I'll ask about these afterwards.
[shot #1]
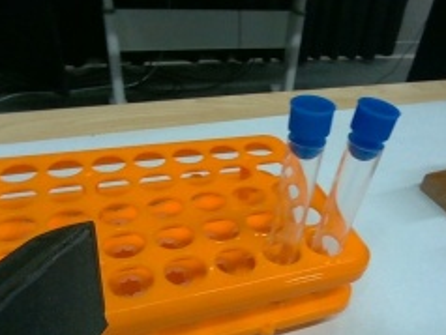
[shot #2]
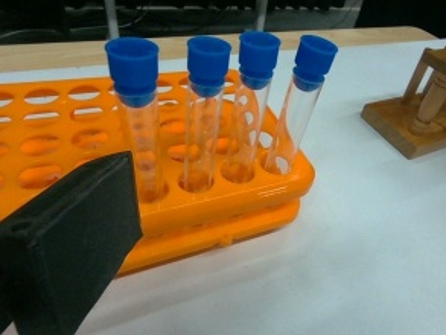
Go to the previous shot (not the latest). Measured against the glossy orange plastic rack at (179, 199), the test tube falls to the right in the image.
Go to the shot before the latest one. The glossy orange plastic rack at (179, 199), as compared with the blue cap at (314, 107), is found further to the left in the image.
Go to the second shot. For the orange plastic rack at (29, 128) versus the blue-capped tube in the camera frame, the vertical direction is down.
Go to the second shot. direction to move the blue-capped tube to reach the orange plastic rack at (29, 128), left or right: left
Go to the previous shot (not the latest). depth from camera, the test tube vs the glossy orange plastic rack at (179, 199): closer
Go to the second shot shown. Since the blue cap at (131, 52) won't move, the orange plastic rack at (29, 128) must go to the right in the image to meet it.
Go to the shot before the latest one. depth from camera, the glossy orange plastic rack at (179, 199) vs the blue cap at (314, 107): farther
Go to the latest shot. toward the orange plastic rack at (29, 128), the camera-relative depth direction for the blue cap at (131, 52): farther
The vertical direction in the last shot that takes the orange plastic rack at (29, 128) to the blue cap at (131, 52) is up.
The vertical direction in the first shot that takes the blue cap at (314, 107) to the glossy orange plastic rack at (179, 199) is down.
